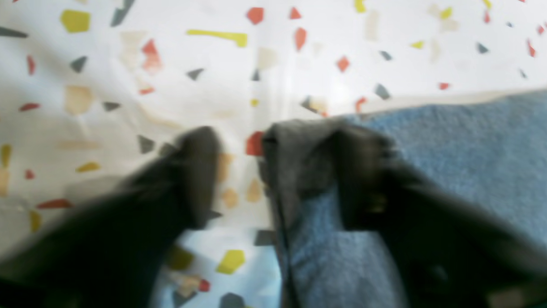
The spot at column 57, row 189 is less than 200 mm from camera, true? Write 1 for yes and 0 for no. 1
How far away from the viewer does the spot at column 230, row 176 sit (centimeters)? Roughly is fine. roughly 10 cm
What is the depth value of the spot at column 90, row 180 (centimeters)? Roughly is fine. roughly 10 cm
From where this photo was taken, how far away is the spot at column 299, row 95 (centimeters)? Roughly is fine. roughly 11 cm
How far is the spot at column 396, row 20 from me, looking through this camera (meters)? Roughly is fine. roughly 0.12 m
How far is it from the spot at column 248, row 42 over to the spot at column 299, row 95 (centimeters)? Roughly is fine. roughly 3 cm
